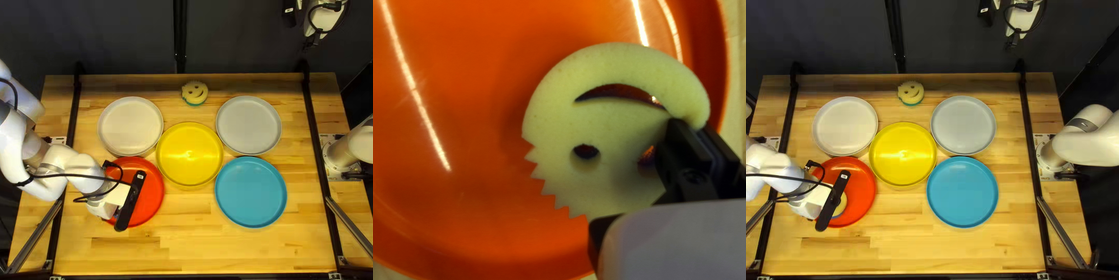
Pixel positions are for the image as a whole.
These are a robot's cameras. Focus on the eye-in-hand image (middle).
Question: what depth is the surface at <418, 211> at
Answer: Around 200 millimetres

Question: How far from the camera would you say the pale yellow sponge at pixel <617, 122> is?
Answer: Around 147 millimetres

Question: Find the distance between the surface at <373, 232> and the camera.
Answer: Around 188 millimetres

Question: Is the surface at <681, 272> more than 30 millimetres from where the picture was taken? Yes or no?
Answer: Yes

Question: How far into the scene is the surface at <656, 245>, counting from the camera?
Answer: Around 68 millimetres

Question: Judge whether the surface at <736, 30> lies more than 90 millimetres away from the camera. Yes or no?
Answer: Yes

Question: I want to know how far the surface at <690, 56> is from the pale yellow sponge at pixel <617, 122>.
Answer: Around 83 millimetres

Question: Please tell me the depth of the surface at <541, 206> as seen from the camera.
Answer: Around 215 millimetres

